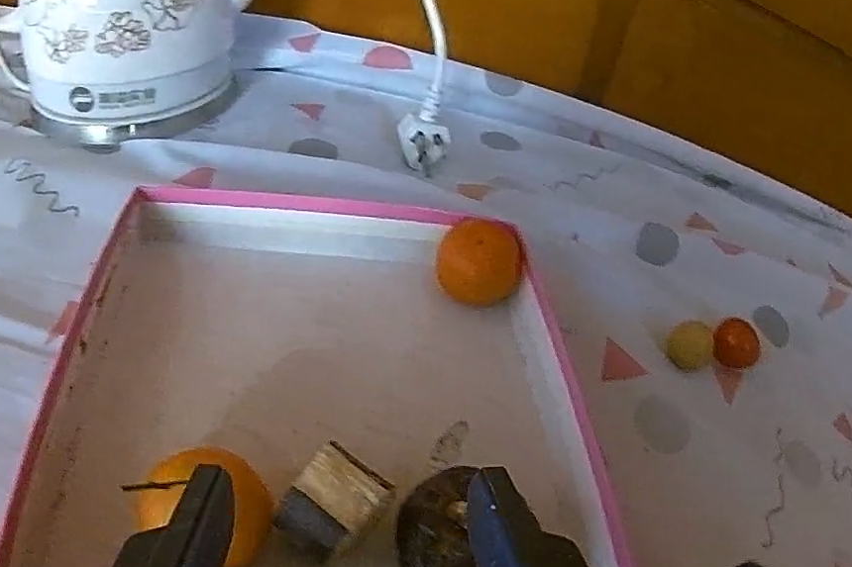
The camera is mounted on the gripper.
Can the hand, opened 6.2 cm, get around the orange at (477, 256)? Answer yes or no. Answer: Yes.
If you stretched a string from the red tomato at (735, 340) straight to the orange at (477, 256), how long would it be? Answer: 16.3 cm.
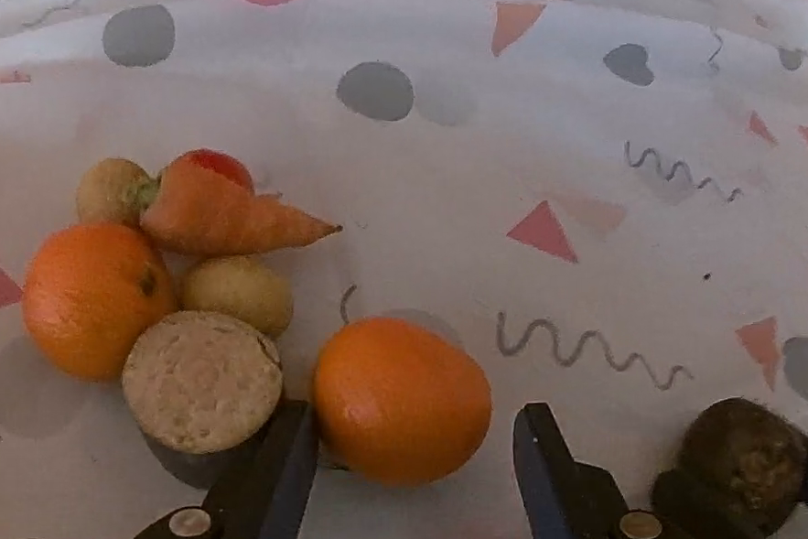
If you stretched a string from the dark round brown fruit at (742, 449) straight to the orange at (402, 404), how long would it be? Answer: 9.7 cm.
